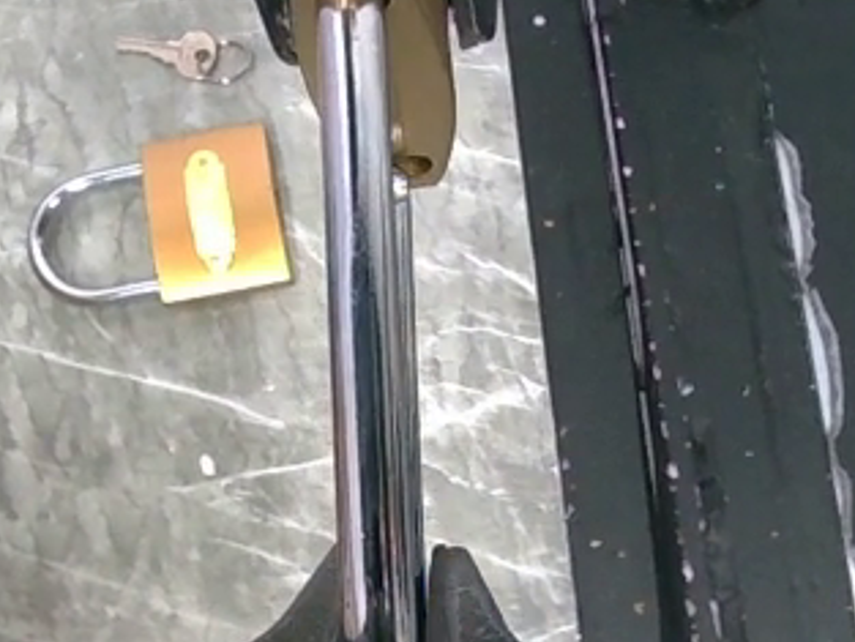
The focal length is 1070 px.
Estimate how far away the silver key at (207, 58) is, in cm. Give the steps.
True size ≈ 4.5 cm
Edges: (146, 38), (247, 71)
Size in the image = √((247 − 146)² + (71 − 38)²) = 106 px
Distance from the camera = focal length × true size ÷ size in the image = 1070 × 4.5 ÷ 106 = 45.4 cm
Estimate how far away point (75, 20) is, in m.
0.44
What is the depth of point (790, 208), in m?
0.42
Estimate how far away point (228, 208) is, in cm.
41.1
